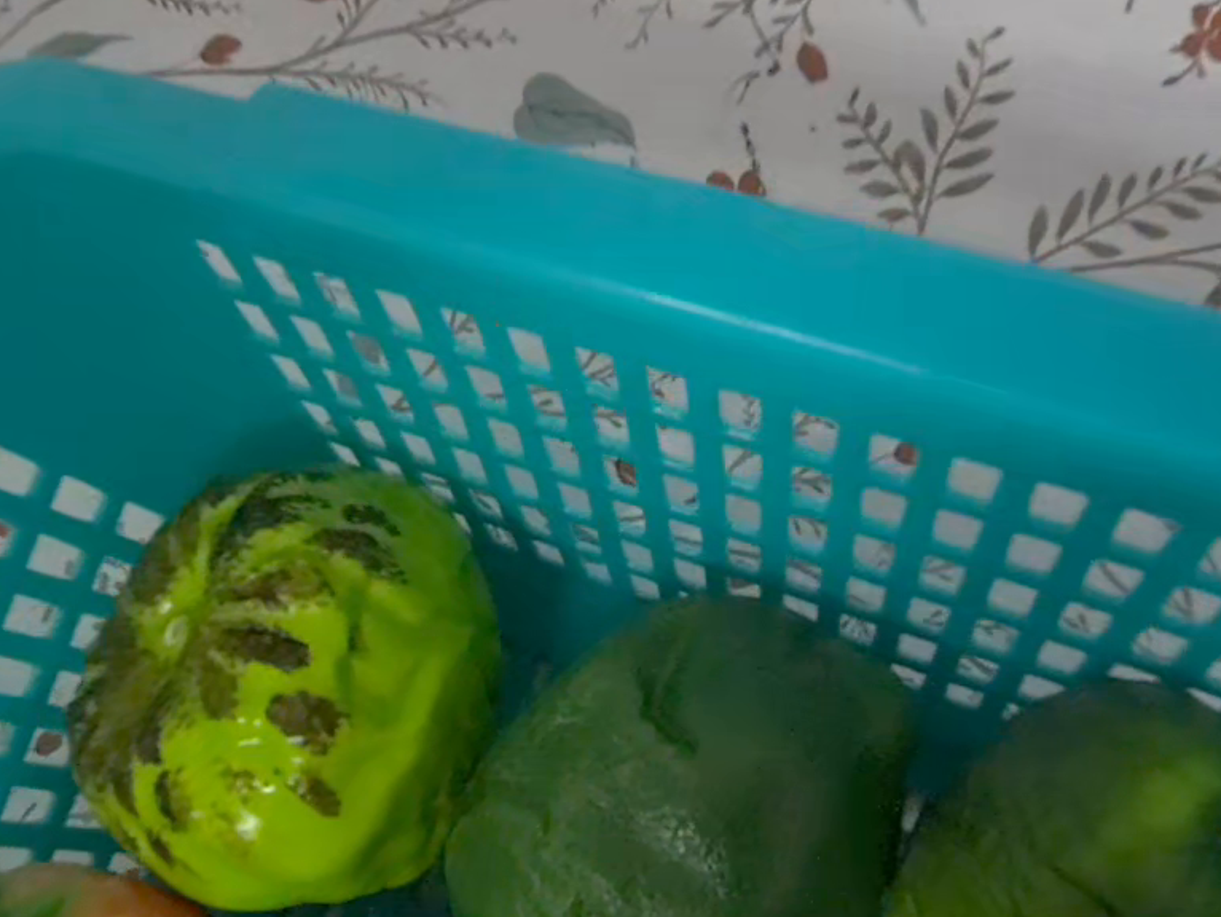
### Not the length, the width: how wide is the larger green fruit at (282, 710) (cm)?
About 6.5 cm

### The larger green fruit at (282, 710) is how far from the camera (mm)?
About 165 mm

